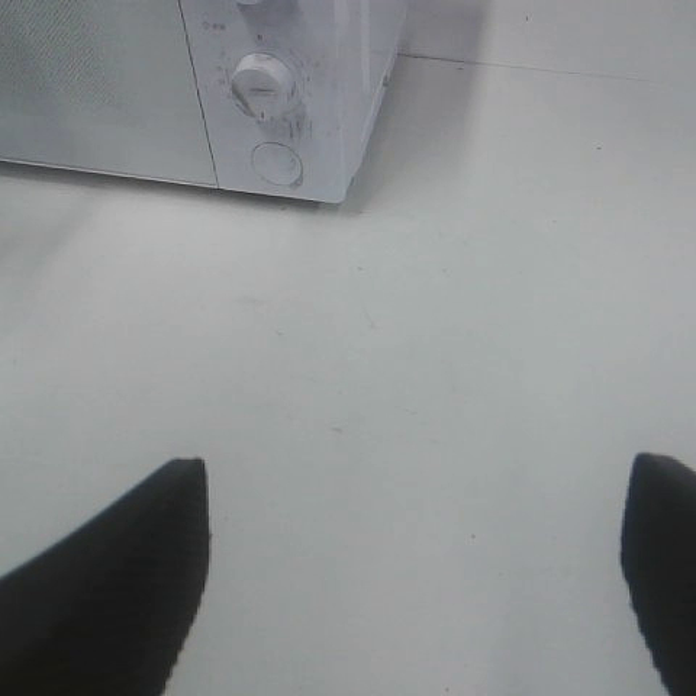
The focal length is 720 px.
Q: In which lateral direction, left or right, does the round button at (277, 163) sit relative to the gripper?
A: left
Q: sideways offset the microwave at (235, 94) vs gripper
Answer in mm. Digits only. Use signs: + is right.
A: -104
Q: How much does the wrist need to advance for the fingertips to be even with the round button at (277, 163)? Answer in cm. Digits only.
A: 40.7
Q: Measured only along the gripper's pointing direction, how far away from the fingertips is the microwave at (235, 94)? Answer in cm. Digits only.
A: 36.7
